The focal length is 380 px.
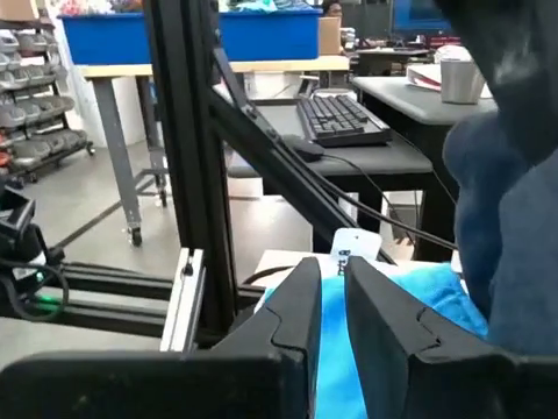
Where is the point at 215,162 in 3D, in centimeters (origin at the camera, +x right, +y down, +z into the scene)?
(-4.7, -3.5, 28.5)

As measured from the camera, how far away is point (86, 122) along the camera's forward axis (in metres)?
3.145

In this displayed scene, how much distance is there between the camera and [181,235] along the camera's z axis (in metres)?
0.314

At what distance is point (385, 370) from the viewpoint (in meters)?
0.071

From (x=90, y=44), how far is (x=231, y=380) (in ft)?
5.836

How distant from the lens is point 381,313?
71mm

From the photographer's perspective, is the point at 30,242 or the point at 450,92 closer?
the point at 30,242

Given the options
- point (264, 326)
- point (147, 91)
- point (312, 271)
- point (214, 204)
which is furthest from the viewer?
point (147, 91)

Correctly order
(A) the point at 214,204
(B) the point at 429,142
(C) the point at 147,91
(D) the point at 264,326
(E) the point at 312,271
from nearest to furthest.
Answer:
(D) the point at 264,326 < (E) the point at 312,271 < (A) the point at 214,204 < (B) the point at 429,142 < (C) the point at 147,91

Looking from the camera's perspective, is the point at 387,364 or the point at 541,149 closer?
the point at 387,364

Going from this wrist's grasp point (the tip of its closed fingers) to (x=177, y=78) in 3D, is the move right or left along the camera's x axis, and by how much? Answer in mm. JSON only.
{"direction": "left", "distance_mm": 83}

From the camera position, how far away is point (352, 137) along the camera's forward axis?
2.265ft

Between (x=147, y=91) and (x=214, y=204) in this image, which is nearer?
(x=214, y=204)

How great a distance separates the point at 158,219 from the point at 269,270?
1842 millimetres

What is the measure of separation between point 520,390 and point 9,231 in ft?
1.414

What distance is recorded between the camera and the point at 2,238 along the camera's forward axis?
14.23 inches

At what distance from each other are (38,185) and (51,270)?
278.9cm

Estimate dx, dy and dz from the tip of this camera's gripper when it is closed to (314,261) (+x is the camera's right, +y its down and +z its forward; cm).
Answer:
(-0.5, -0.5, -0.8)

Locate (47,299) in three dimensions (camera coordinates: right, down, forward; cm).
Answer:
(-24.3, 9.4, 40.1)

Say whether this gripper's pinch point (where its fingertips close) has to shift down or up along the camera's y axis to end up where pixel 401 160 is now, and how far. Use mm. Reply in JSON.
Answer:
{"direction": "up", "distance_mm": 102}

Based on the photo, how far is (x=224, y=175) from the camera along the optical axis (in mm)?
298

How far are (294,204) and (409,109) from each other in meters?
0.472

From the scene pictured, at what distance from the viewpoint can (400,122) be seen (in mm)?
750

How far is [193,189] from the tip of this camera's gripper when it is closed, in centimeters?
20.3

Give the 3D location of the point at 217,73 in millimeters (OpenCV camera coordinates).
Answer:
(-41, -92, 259)

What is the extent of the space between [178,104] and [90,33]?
1.527 m

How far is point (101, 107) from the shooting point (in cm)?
167.8
